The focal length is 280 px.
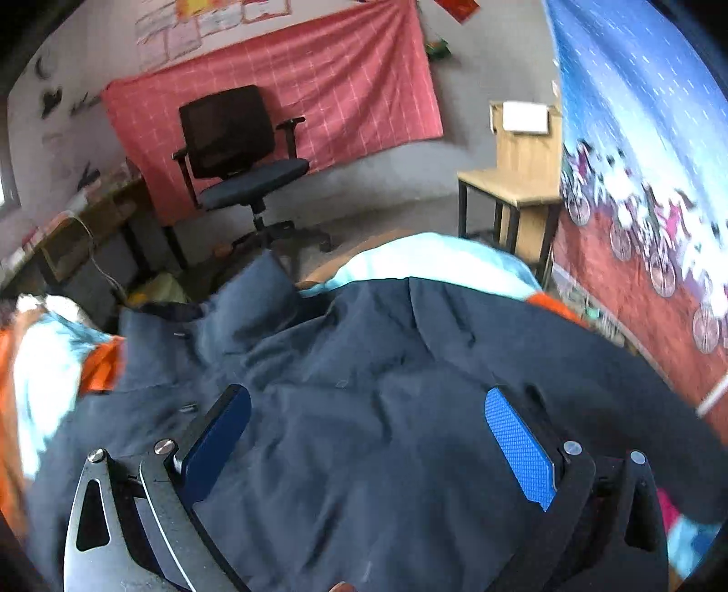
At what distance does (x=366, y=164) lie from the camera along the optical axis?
5.073 ft

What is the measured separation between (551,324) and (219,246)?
1.755 meters

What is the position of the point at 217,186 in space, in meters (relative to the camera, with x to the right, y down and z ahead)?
(-0.639, -0.516, 1.010)

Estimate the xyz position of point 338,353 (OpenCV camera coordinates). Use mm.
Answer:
(-22, 40, 228)

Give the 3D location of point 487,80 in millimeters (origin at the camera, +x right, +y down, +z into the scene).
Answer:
(840, -1545, 1306)

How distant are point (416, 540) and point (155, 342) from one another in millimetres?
295

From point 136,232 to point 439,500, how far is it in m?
1.970

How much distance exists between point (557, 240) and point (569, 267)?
101 millimetres

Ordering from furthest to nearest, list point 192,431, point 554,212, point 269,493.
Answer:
point 554,212 > point 269,493 > point 192,431

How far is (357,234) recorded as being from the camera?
152.2 cm

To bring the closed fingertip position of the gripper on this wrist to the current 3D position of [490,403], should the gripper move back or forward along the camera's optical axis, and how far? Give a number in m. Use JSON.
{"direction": "back", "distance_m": 0.027}

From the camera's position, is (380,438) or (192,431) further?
(380,438)

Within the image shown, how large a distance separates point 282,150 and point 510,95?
1.656 m

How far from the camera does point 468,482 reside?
12.8 cm

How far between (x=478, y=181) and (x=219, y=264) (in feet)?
4.707

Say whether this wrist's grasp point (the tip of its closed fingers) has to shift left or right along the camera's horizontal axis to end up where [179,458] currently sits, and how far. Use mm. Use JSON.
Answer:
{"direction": "left", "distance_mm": 54}

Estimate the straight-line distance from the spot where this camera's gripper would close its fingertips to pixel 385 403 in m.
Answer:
0.067

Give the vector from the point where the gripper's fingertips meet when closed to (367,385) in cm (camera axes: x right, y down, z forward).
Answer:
(0.2, 2.5, 7.0)

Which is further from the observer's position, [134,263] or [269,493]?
[134,263]

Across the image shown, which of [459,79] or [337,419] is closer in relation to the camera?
[337,419]

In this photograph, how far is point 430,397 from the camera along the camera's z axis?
0.182 metres

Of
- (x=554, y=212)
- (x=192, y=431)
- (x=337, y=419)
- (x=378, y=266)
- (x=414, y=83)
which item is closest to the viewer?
(x=192, y=431)

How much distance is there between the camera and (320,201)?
160.7 cm

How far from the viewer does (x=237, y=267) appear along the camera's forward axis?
55.22 inches

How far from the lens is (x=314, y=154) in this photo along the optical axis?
140.2cm

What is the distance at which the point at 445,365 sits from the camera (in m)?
0.203

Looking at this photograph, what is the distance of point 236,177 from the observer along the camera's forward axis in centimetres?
105.2
